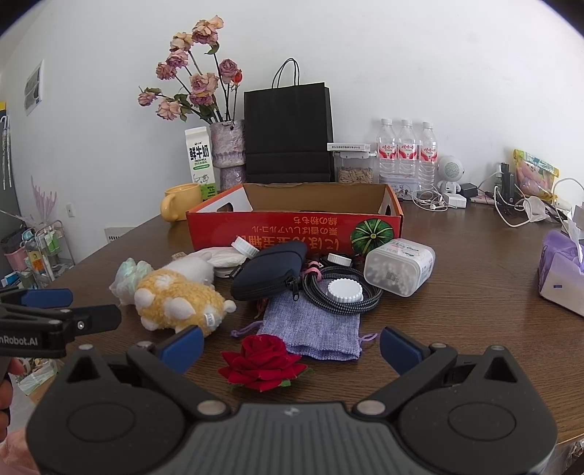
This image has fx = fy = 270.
1. Verify: the open red cardboard box at (x=292, y=227) has smaller depth from the camera than the dark zip pouch at (x=270, y=270). Reply YES or NO.
NO
2. Verify: pixel (x=224, y=233) has smaller depth from the camera than pixel (x=218, y=389). Reply YES or NO.
NO
3. Verify: the blue-grey cloth pouch at (x=313, y=325) has smaller depth from the camera than pixel (x=479, y=408). Reply YES or NO.
NO
4. Verify: pixel (x=359, y=228) has smaller depth from the camera than pixel (x=309, y=195). Reply YES or NO.
YES
